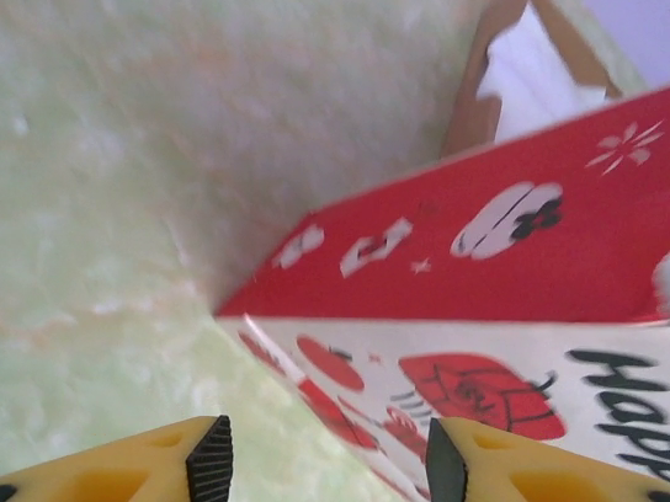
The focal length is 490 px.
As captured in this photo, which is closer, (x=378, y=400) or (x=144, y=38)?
(x=378, y=400)

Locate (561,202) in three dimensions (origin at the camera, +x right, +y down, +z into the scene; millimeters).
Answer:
(72, -15, 156)

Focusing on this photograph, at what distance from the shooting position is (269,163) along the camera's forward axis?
348 mm

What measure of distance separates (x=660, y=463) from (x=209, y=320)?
246mm

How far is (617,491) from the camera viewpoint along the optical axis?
0.06 meters

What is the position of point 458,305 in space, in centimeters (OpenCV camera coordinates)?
(3.8, 1.7, 14.9)

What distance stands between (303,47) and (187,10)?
9.2 centimetres

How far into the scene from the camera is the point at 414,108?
1.447 feet

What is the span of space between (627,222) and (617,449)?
6.2cm

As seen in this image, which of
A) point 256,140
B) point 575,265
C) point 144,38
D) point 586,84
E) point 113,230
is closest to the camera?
point 575,265

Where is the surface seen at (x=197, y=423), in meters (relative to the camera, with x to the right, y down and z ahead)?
(-0.024, 0.030, 0.083)

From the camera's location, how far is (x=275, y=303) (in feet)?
0.84

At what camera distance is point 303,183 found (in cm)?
36.2

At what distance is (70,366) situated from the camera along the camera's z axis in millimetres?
260

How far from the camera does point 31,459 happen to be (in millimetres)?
244

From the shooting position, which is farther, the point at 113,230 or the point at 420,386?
the point at 113,230

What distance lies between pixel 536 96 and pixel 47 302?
47.4 centimetres

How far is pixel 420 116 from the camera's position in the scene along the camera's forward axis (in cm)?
44.4

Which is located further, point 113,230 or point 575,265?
point 113,230

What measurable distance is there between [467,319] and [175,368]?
21.0 cm

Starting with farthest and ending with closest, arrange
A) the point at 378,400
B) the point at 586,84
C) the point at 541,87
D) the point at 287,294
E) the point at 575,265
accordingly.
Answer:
the point at 586,84
the point at 541,87
the point at 287,294
the point at 378,400
the point at 575,265

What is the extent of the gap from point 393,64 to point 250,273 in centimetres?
23.6

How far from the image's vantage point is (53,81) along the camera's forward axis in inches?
10.77
